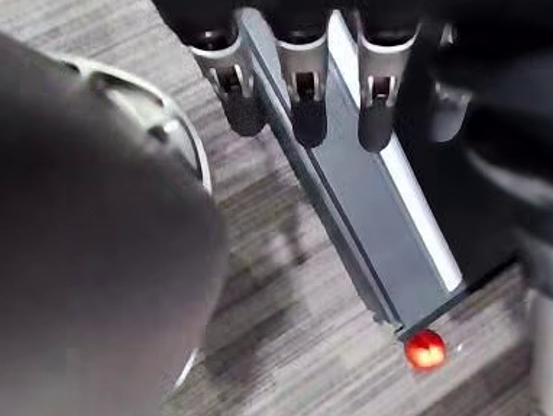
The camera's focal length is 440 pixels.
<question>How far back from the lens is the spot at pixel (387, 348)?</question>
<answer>0.651 m.</answer>
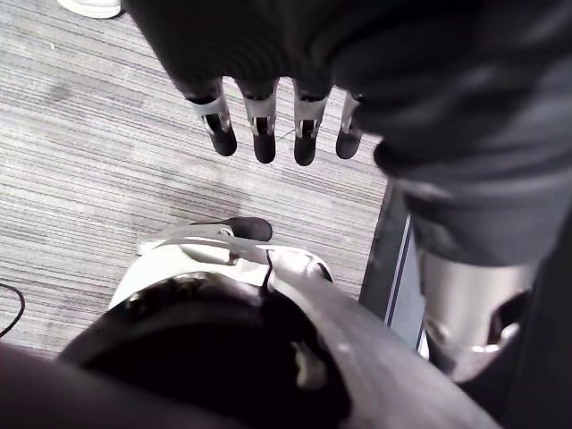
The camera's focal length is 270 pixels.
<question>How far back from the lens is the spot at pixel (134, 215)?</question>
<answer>0.562 m.</answer>
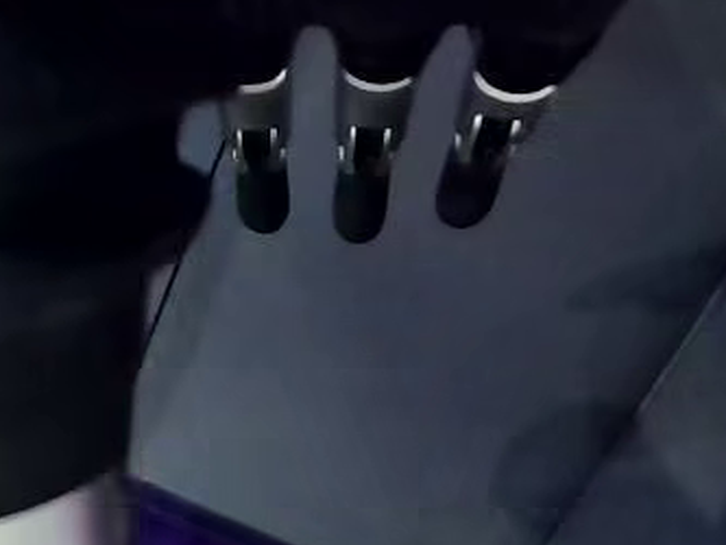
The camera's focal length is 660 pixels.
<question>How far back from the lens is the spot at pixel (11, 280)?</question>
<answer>0.047 m.</answer>
